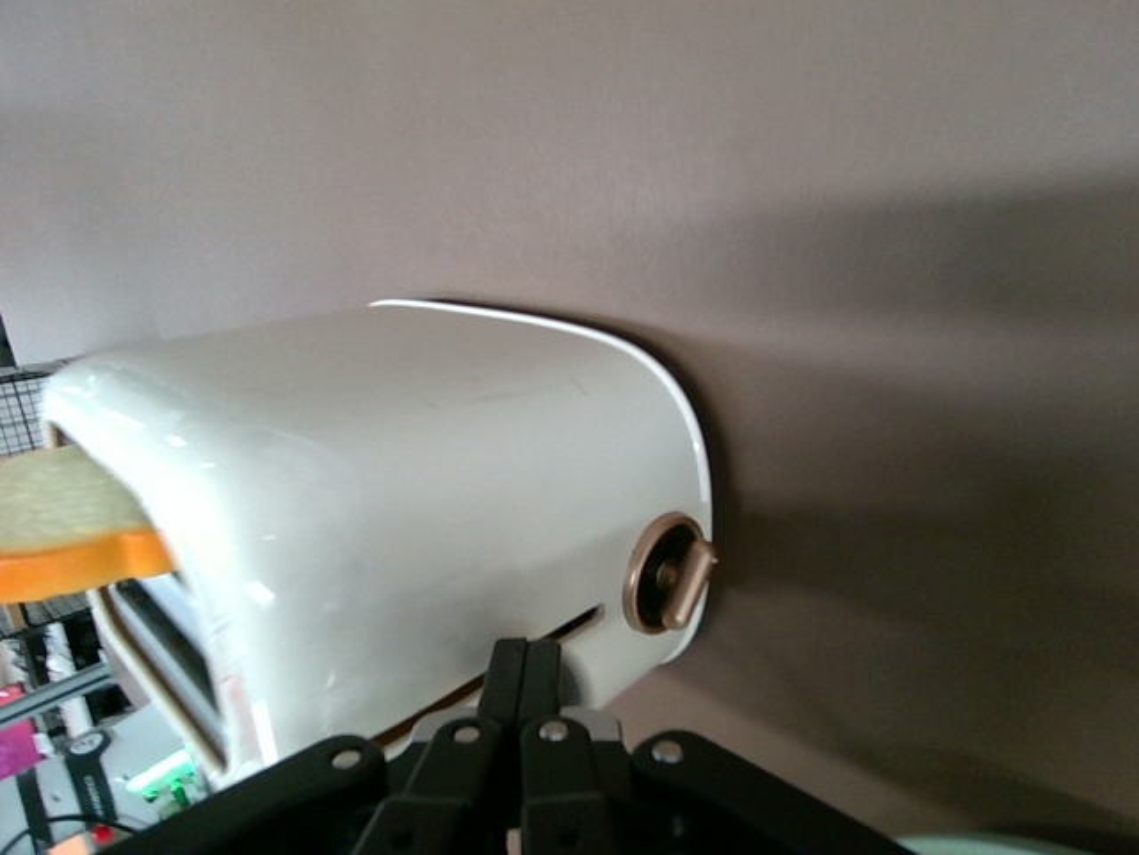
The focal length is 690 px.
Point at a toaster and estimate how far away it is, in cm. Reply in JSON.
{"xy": [385, 488], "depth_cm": 15.6}
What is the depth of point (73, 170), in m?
0.726
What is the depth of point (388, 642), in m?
0.147
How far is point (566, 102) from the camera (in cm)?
25.3
